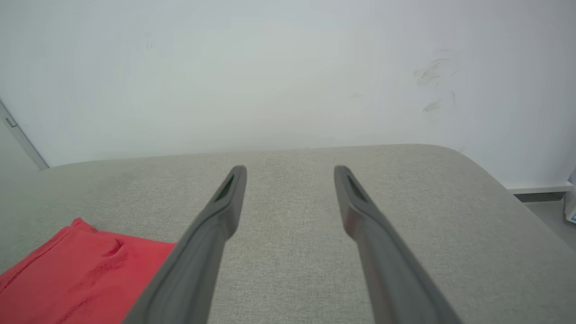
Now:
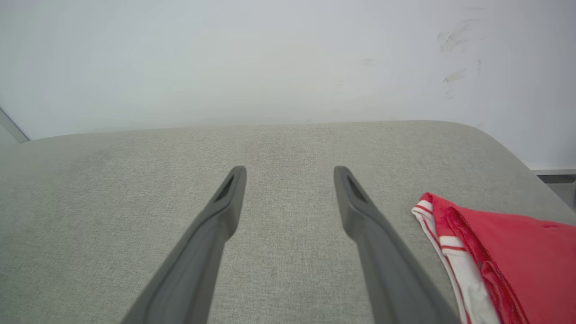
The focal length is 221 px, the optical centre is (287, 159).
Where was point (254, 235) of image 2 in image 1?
[260, 235]
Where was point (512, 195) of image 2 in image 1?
[477, 201]
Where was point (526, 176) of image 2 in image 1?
[494, 187]
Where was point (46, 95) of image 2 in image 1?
[71, 126]
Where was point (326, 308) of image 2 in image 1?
[319, 288]
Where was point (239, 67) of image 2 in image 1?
[246, 102]
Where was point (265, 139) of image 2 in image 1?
[269, 161]
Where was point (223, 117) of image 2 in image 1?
[230, 145]
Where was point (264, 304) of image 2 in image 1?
[270, 286]
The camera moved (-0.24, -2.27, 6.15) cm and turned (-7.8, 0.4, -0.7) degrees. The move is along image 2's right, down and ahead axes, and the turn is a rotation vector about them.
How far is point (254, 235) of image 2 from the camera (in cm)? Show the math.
Same point in image 1: (260, 235)
Lens distortion: small
Without the rotation = (260, 235) rotated by (7.8, -0.4, 0.7) degrees = (259, 202)
Shift in y = 202 - 235 = -33 px
Pixels from centre = 202 - 159 = 43 px
Depth = (focal length * move down - pixels from centre * move ahead) / shift = (221 * (-2.27) - 43 * 6.15) / (-33) = (-501.67 - 264.45) / (-33) = -766.12 / (-33) = 23.2 cm
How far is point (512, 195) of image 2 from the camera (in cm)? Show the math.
Same point in image 1: (477, 201)
Lens distortion: too large to triangulate
Depth by eye ~ 25.9 cm
